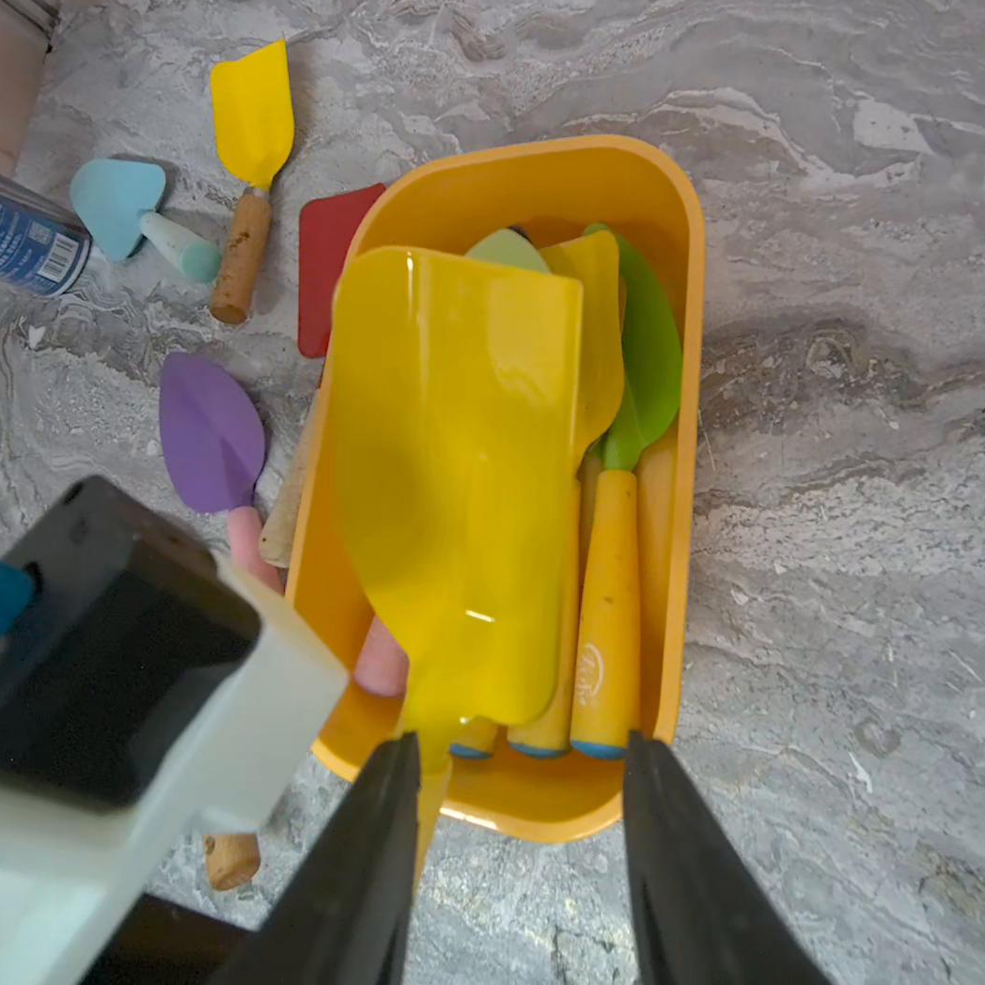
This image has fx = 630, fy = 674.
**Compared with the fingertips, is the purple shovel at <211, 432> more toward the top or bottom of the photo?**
Top

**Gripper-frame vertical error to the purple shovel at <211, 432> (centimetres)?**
Down 9.6 centimetres

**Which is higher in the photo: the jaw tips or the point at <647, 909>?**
The jaw tips

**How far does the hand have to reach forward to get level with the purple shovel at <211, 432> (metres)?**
0.280 metres

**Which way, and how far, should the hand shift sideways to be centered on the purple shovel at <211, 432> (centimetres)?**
Left 19.7 centimetres

